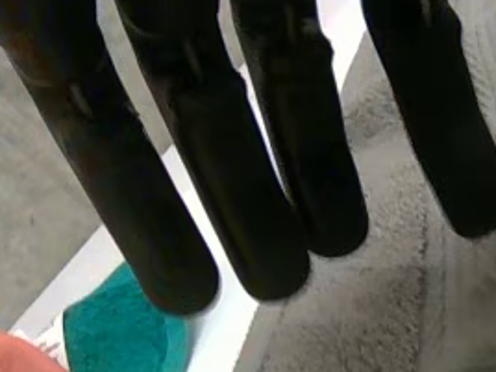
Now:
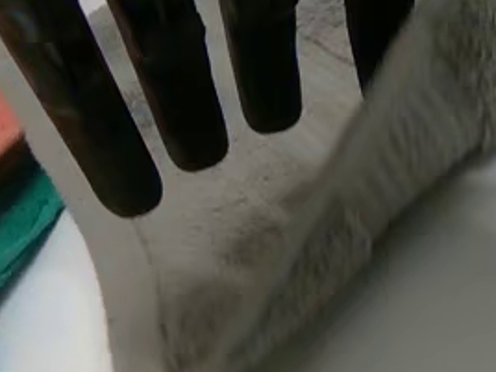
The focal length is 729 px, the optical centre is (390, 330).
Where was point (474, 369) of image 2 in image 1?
out of view
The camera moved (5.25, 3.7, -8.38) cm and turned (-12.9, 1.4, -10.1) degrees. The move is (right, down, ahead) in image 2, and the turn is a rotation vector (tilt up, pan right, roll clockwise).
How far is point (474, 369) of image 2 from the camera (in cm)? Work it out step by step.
Same point in image 1: out of view, so can't triangulate
Estimated depth: about 14.4 cm
